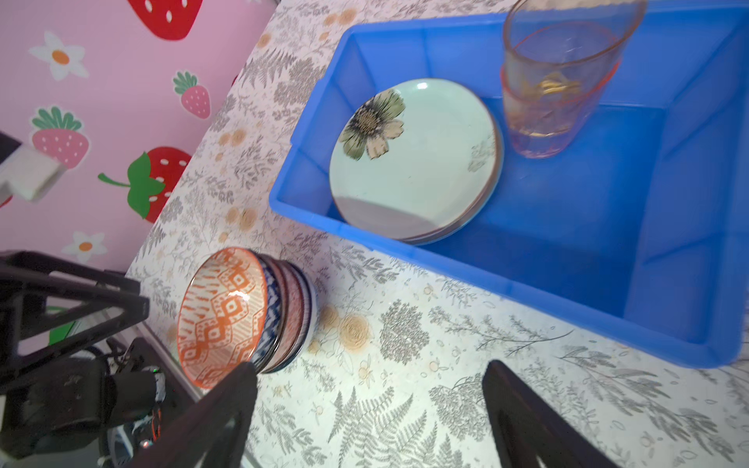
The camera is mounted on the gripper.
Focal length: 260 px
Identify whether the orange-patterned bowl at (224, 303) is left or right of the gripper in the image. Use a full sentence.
Aligning the TCP with the orange-patterned bowl at (224, 303) requires a shift to the left.
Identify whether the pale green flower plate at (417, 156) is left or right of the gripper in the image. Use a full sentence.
Aligning the TCP with the pale green flower plate at (417, 156) requires a shift to the right.
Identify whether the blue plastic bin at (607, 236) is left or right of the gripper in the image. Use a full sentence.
Aligning the TCP with the blue plastic bin at (607, 236) requires a shift to the right.
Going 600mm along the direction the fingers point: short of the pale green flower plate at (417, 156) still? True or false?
false
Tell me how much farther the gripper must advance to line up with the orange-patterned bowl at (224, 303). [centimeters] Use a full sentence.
The remaining forward travel before the fingers are even with the orange-patterned bowl at (224, 303) is 16.9cm.
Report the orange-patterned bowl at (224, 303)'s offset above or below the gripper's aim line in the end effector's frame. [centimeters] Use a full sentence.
The up/down move of the end effector in its own frame that lines it up with the orange-patterned bowl at (224, 303) is 11.7cm down.
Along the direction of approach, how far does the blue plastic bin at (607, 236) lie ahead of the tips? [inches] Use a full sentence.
The gripper's remaining advance to be level with the blue plastic bin at (607, 236) is 5.9in.
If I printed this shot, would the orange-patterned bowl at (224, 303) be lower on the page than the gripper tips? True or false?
False.
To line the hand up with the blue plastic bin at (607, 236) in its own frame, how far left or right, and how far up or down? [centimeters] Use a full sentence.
The in-plane displacement from the gripper axis to the blue plastic bin at (607, 236) amounts to 22.3cm right and 2.9cm down.
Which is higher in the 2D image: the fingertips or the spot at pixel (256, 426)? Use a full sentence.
The fingertips are higher in the 2D image.
